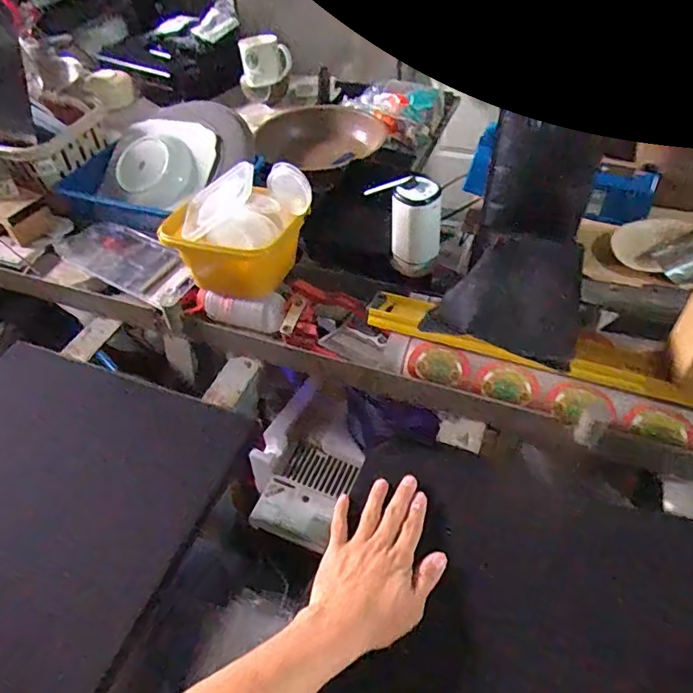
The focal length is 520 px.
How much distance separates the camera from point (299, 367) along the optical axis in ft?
3.79

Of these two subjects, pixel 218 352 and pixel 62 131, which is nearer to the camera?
pixel 218 352

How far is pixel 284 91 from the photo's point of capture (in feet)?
4.36

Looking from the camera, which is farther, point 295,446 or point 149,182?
point 295,446

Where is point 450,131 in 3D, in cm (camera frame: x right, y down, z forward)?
(45.1, -93.1, 222.8)

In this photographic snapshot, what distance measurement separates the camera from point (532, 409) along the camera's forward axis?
1.987ft

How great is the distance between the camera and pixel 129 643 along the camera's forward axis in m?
0.88

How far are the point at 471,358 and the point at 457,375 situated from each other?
0.03 metres

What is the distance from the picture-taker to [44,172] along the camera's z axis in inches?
37.46

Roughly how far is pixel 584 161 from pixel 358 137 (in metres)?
0.51

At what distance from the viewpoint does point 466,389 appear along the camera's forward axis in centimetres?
62.5

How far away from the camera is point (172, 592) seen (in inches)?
36.37

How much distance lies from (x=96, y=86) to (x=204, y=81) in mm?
290

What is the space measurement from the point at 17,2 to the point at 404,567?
2.35 metres

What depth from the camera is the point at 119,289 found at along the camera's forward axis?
0.85m

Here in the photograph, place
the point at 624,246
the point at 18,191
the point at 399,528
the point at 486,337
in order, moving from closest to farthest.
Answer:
the point at 399,528, the point at 486,337, the point at 624,246, the point at 18,191

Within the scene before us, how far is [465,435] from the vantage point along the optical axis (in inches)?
24.69

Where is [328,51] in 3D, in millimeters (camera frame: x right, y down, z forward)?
(-72, -1187, 2078)

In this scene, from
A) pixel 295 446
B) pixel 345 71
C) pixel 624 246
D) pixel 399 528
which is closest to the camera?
pixel 399 528

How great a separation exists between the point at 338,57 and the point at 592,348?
1.91m

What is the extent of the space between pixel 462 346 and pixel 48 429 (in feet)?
1.75

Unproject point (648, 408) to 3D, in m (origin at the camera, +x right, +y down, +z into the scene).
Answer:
(0.325, 0.067, 0.555)

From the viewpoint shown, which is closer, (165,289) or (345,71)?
(165,289)
